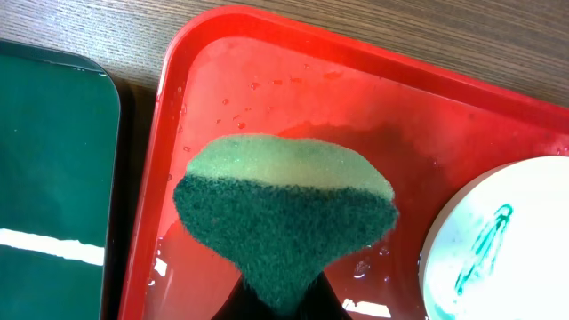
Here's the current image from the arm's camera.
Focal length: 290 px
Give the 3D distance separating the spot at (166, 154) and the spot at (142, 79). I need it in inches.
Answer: 2.1 in
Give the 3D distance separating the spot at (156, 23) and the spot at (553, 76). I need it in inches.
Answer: 11.9 in
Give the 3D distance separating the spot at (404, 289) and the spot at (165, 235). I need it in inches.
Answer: 8.0 in
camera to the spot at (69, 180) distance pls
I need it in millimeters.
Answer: 198 mm
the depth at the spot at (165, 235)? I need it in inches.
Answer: 8.4 in
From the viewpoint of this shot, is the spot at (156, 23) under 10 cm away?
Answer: No
